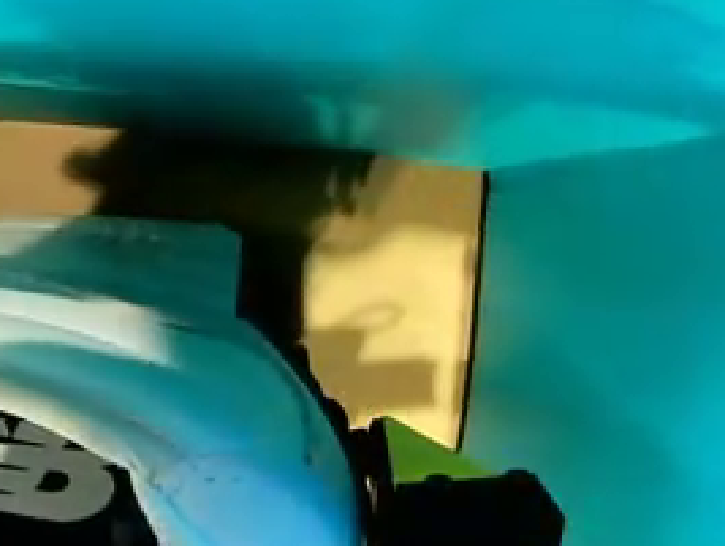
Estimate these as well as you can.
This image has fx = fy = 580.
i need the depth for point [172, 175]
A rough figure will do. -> about 0.15 m
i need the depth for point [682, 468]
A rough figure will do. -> about 0.09 m
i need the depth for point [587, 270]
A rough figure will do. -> about 0.12 m
